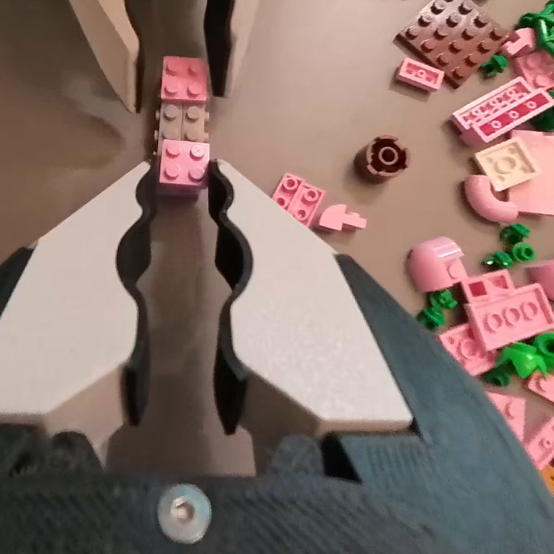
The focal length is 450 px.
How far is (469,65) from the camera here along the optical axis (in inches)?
7.24

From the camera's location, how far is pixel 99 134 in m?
0.155

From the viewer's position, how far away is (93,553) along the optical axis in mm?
49

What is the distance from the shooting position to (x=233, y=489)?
0.057m

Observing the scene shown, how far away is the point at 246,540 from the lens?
0.053 metres

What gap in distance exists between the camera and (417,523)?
5.9cm

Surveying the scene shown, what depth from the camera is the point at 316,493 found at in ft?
0.192

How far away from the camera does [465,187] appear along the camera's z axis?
18.2 centimetres

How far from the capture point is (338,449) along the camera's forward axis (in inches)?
2.74
